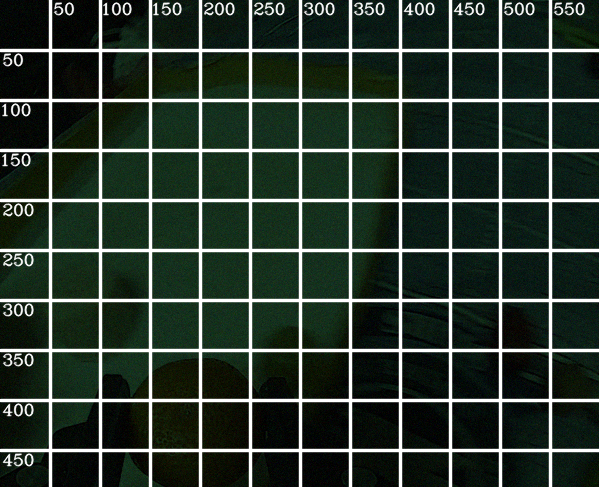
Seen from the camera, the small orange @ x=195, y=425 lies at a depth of 95 mm.
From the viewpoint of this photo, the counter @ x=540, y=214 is 236 mm away.
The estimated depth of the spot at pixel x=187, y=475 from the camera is 93 mm.
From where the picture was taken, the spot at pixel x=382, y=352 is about 191 mm away.
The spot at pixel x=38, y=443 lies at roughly 161 mm from the camera.
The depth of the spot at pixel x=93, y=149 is 274 mm.
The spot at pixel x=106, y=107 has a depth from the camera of 280 mm.
